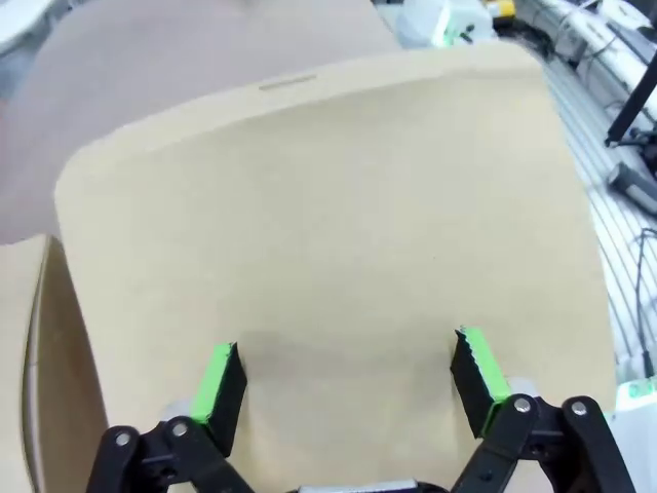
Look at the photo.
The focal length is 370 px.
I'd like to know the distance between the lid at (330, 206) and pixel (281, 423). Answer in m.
0.084
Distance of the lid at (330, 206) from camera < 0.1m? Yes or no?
no
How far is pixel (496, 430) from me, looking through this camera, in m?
0.081
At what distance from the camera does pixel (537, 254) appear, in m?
0.134
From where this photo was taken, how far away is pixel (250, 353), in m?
0.134
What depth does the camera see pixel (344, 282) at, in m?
0.134
